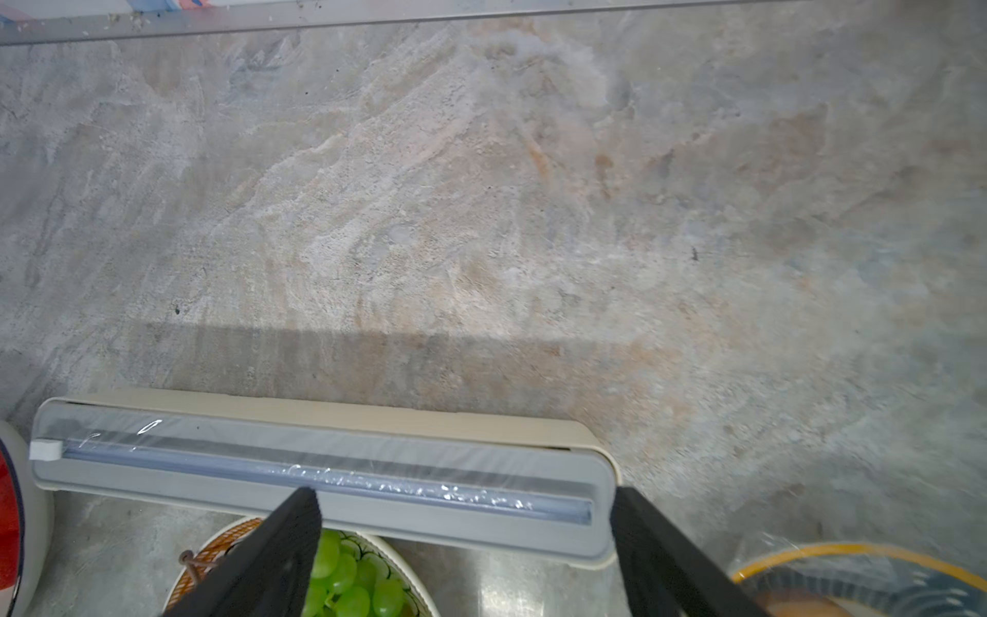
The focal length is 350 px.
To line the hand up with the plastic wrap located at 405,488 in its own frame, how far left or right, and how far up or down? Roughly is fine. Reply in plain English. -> The in-plane displacement from the gripper axis to the plastic wrap located at 405,488 amounts to 4cm to the left and 7cm down.
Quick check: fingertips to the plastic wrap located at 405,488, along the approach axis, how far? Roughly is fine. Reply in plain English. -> The forward offset of the plastic wrap located at 405,488 from the gripper's fingertips along the gripper's pointing direction is 6cm.
